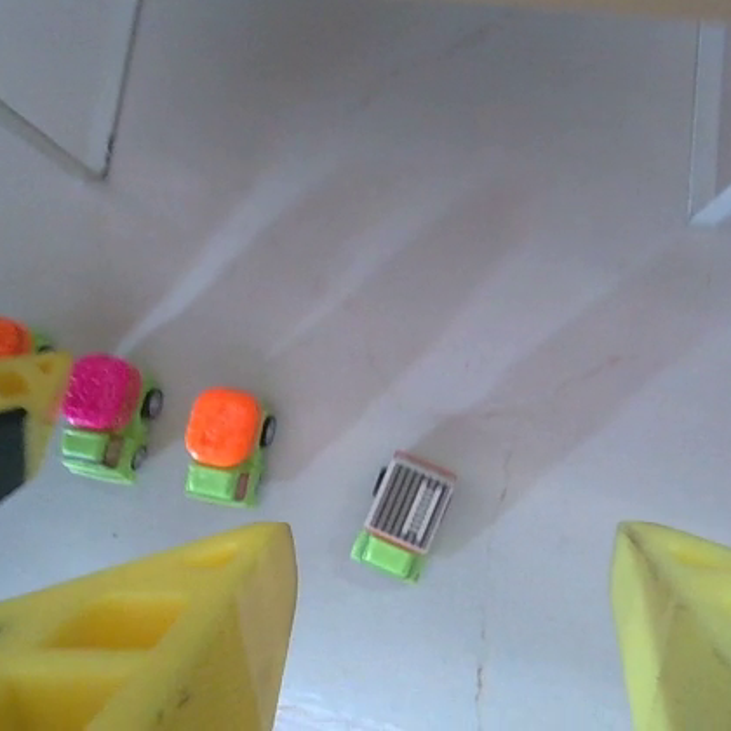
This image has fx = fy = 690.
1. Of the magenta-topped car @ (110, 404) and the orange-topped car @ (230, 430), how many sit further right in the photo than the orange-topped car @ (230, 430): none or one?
none
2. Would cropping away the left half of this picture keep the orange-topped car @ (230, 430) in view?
no
